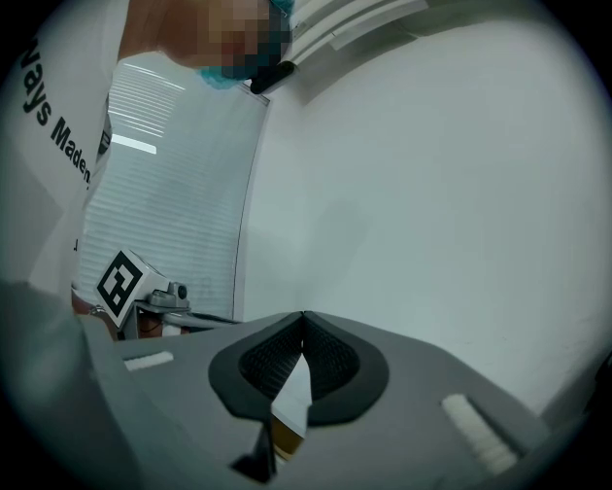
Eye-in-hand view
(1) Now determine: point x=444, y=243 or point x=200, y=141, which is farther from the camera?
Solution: point x=200, y=141
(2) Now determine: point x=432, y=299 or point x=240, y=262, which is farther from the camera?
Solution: point x=240, y=262
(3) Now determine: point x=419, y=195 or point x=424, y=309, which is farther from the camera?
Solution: point x=419, y=195
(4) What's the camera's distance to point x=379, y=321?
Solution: 16.0 in
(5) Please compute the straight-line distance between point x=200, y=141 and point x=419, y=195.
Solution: 33.9 in
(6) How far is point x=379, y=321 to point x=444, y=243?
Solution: 11.9 in
